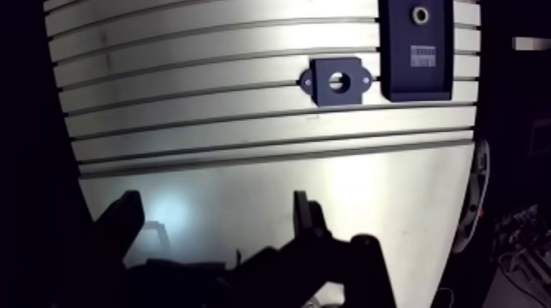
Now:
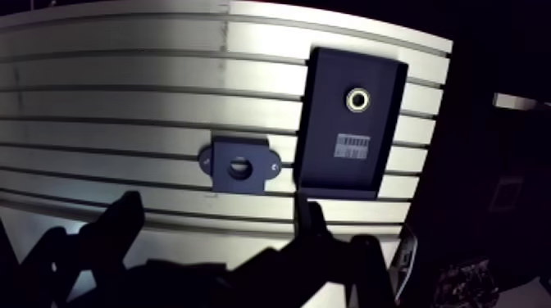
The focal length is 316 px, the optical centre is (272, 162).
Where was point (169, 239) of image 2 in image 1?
[274, 171]
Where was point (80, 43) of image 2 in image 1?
out of view
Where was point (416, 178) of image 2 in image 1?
[476, 83]
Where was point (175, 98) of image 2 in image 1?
[270, 30]
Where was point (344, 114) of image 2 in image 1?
[413, 27]
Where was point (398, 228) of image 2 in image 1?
[471, 132]
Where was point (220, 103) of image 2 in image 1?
[312, 30]
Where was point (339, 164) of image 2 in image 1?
[416, 72]
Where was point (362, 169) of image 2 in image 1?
[434, 75]
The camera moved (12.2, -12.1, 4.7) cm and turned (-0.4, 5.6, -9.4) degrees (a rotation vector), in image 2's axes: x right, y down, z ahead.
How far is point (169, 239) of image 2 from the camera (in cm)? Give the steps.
In image 1: (274, 171)
Lens distortion: too large to triangulate
Estimated depth: about 49.6 cm
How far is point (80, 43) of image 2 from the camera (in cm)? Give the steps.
In image 1: out of view, so can't triangulate
Estimated depth: about 35.9 cm
